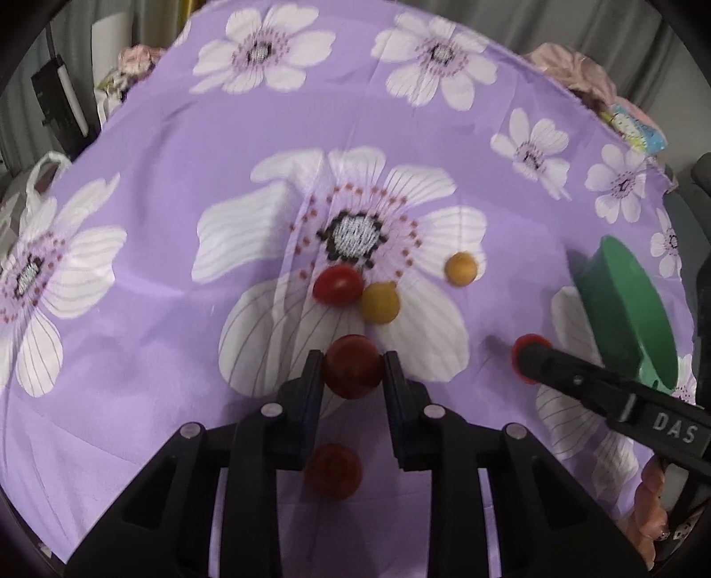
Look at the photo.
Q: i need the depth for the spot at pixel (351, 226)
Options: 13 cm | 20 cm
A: 20 cm
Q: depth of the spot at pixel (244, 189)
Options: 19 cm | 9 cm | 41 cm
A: 19 cm
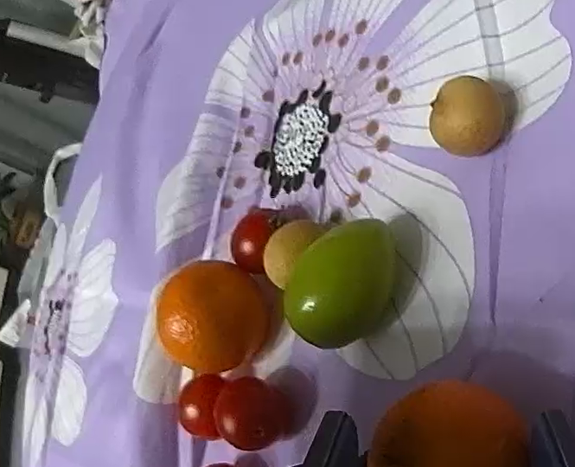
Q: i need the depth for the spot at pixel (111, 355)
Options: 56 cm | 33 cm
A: 33 cm
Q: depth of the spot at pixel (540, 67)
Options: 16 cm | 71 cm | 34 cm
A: 16 cm
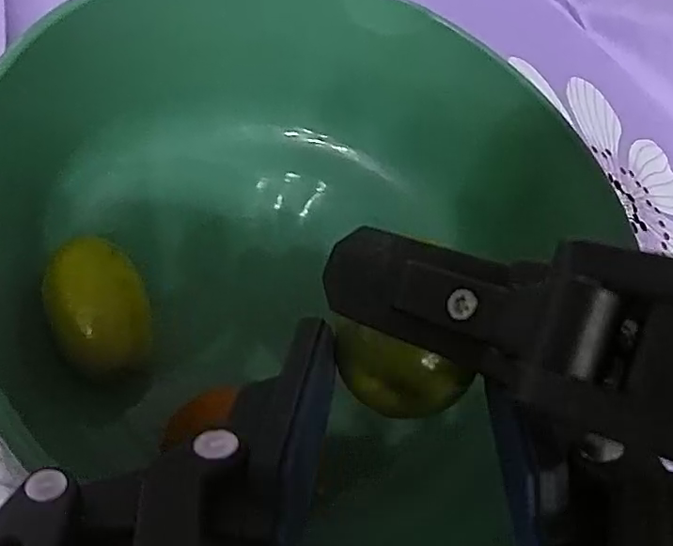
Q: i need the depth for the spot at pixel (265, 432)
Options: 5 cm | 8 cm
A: 8 cm
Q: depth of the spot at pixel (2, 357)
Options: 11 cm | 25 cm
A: 11 cm
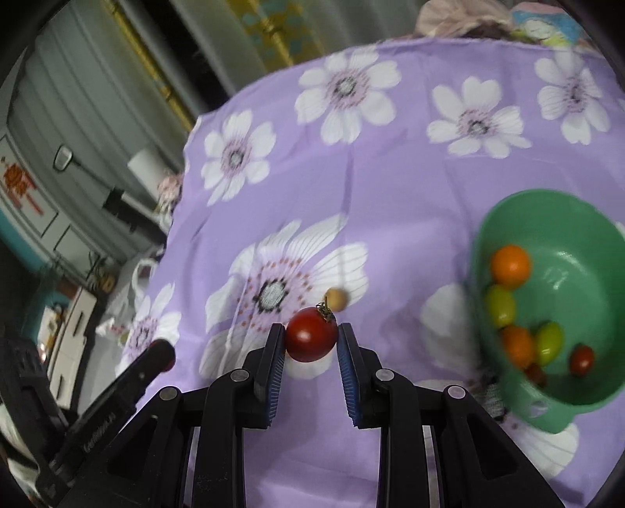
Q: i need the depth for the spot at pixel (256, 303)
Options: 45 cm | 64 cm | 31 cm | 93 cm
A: 31 cm
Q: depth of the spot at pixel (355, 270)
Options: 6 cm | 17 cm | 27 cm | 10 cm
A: 27 cm
